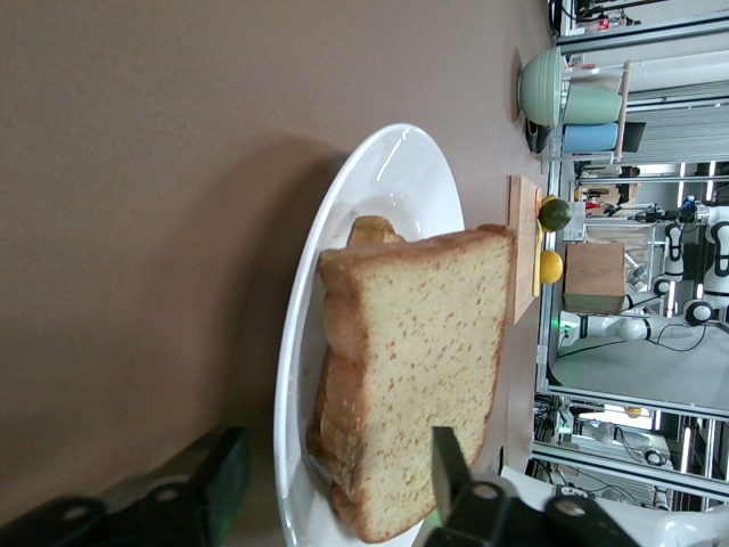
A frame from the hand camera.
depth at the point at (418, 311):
0.179 m
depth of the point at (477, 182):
0.479 m
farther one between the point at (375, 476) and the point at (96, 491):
the point at (375, 476)
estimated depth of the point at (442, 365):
0.200 m
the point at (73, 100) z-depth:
0.102 m
